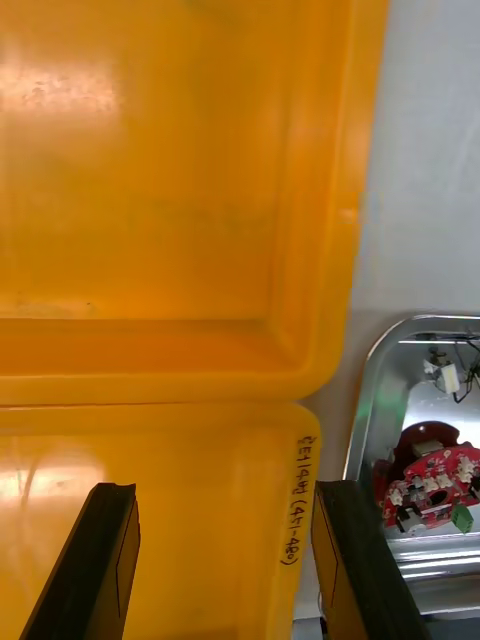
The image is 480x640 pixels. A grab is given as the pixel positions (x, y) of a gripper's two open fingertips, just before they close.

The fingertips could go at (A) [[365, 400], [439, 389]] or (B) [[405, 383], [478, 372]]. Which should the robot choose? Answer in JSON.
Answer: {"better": "B", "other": "finger_hits_object"}

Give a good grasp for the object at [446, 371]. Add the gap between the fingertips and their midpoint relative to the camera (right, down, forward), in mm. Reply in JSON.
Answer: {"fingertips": [[422, 380], [463, 368]], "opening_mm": 33, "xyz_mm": [152, 46, 280]}

